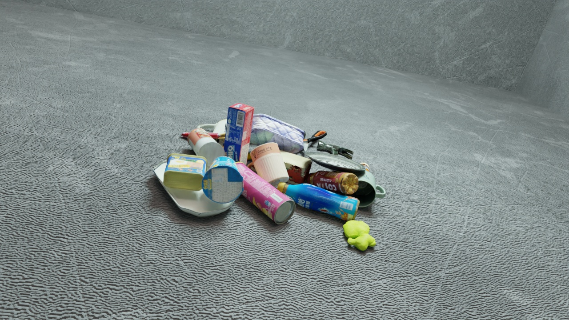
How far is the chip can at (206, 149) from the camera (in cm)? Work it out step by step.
Opposite edges: (192, 130), (218, 156)
Physical span across the view ~ 10.9 cm
Span in pixels = sqrt((218 - 192)**2 + (156 - 130)**2) = 37 px
Focal length ~ 410 px
Depth = focal length * physical span / span in pixels = 410 * 10.9 / 37 = 120.8 cm
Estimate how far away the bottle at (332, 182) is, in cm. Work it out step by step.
Opposite edges: (306, 179), (358, 184)
Physical span across the view ~ 14.6 cm
Span in pixels = sqrt((358 - 306)**2 + (184 - 179)**2) = 52 px
Depth = focal length * physical span / span in pixels = 410 * 14.6 / 52 = 115.1 cm
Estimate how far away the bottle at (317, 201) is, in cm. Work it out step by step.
Opposite edges: (277, 187), (357, 210)
Physical span across the view ~ 22.1 cm
Span in pixels = sqrt((357 - 277)**2 + (210 - 187)**2) = 83 px
Depth = focal length * physical span / span in pixels = 410 * 22.1 / 83 = 109.2 cm
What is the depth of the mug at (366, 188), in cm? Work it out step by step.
Opposite edges: (364, 171), (384, 196)
Physical span across the view ~ 9.2 cm
Span in pixels = sqrt((384 - 364)**2 + (196 - 171)**2) = 32 px
Depth = focal length * physical span / span in pixels = 410 * 9.2 / 32 = 117.9 cm
